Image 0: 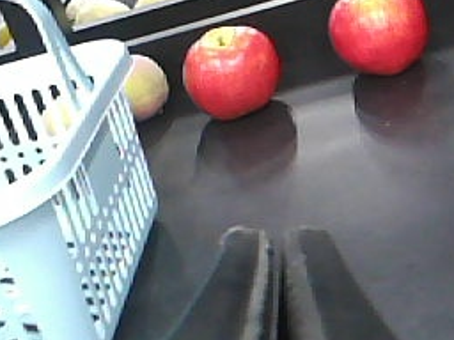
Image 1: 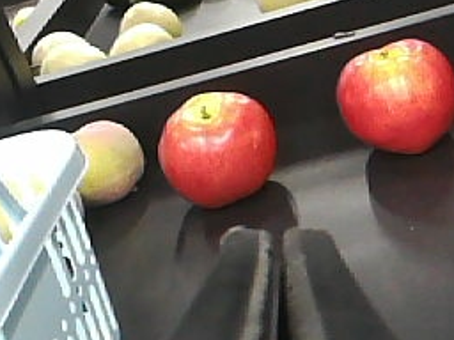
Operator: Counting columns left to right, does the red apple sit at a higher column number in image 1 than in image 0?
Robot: yes
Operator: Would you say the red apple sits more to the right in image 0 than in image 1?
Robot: no
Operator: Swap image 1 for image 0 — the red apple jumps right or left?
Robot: left
